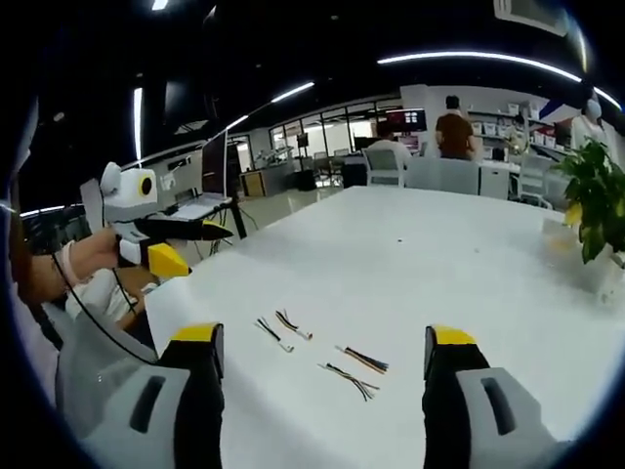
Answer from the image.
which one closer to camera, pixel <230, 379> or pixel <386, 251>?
Pixel <230, 379>.
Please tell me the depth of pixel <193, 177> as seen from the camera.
About 5.086 m.
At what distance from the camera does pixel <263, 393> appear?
About 0.205 m.
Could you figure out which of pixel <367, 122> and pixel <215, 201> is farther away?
Pixel <367, 122>.
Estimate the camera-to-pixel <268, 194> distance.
About 5.106 m.
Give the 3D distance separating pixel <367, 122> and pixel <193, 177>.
About 5.138 m.
